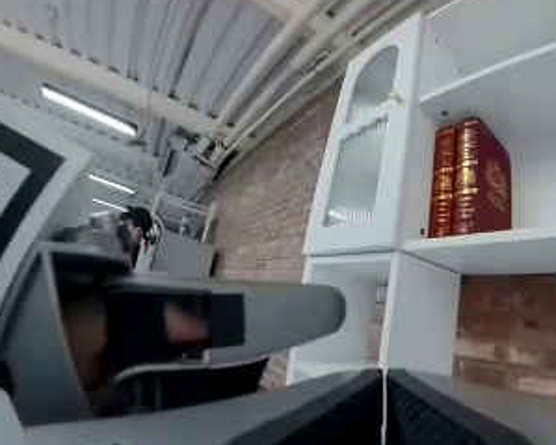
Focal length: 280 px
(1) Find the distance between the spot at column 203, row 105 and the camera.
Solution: 324.5 cm
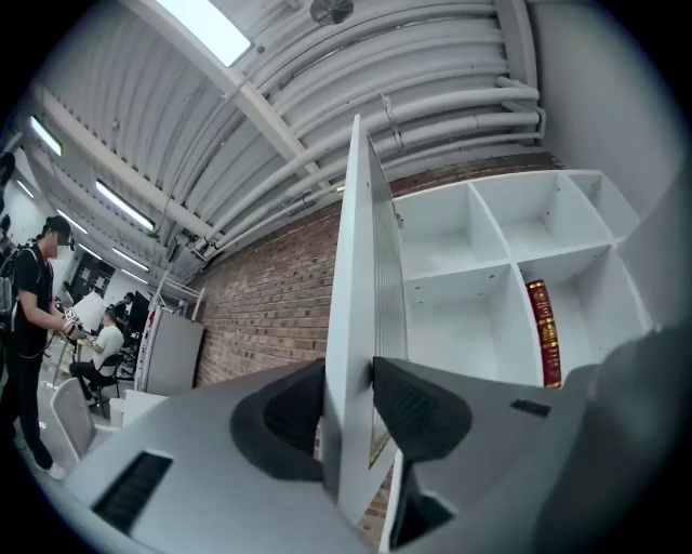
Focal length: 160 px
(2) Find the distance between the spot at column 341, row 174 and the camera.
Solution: 110.2 cm
